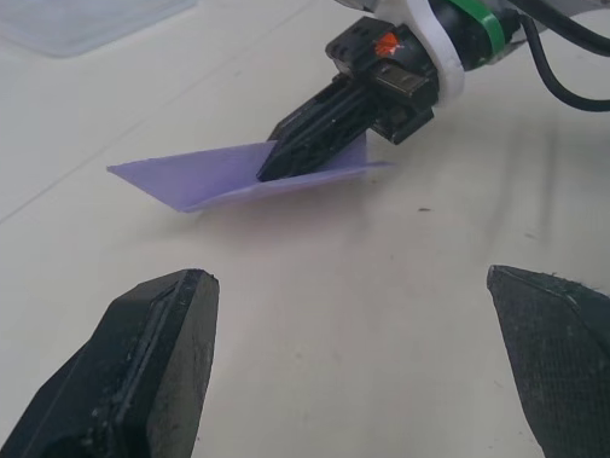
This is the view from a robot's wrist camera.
### How far off is the spot at (391, 187) from whoever took this picture?
About 30 cm.

### How far off is the spot at (587, 436) from whoever took this picture?
About 7 cm.

### How far off is the spot at (382, 193) from whoever took this picture?
About 30 cm.

### How far off is the spot at (517, 222) from whoever took this picture?
About 28 cm.

### How far off is the spot at (459, 59) from whoever took this picture?
About 24 cm.

### How far off is the spot at (387, 122) from whoever took this picture?
About 26 cm.

### Give me the depth of the spot at (172, 303).
About 7 cm.

### What's the length of the vector from the spot at (387, 122) to the spot at (459, 59)?
About 5 cm.

